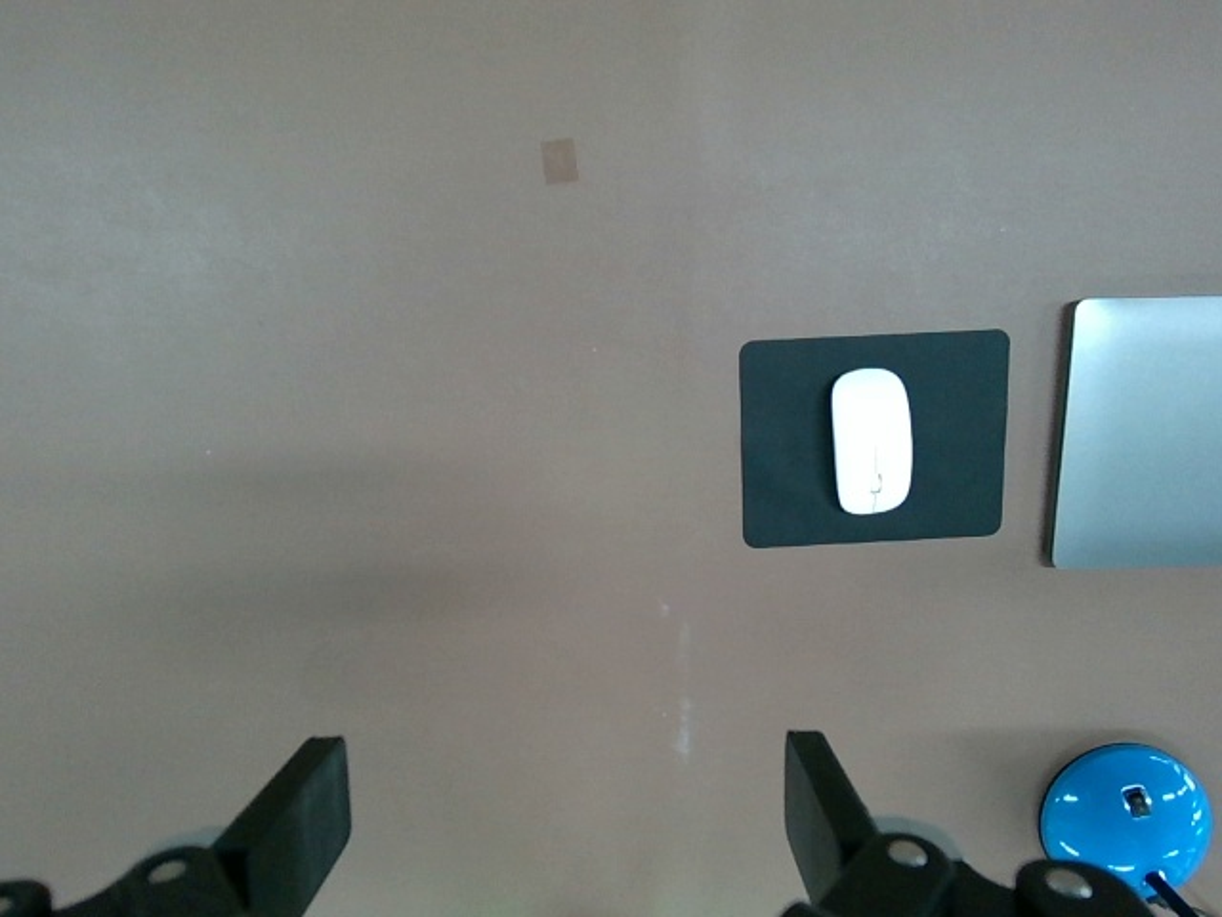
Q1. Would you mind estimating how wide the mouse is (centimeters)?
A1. ~5.8 cm

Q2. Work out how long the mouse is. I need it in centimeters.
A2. ~10.9 cm

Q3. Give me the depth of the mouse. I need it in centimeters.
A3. ~55.4 cm

